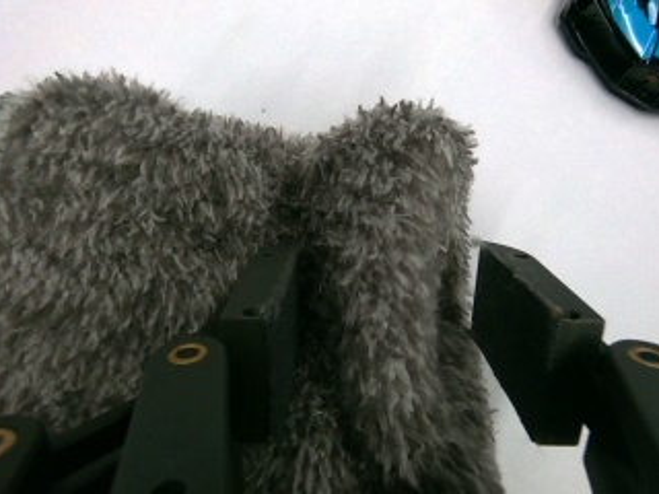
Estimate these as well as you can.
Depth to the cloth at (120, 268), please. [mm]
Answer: approximately 97 mm
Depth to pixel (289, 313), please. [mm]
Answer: approximately 80 mm
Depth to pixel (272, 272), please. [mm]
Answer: approximately 81 mm
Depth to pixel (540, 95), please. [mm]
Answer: approximately 146 mm
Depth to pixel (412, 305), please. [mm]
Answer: approximately 84 mm
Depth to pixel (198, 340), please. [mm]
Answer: approximately 69 mm
